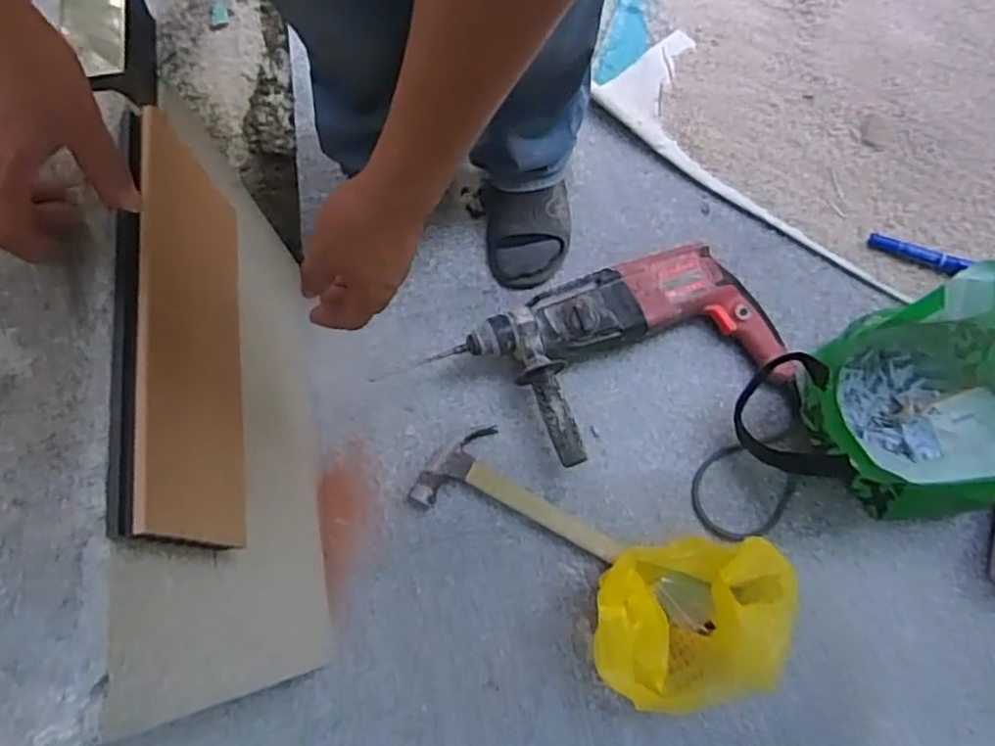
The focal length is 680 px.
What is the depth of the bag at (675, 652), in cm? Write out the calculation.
Edge pixels: (595, 625), (794, 625)
Physical size ≈ 20.9 cm
Size in pixels = 794 - 595 = 199 px
Depth = focal length × physical size / size in pixels = 680 × 20.9 / 199 = 71.4 cm
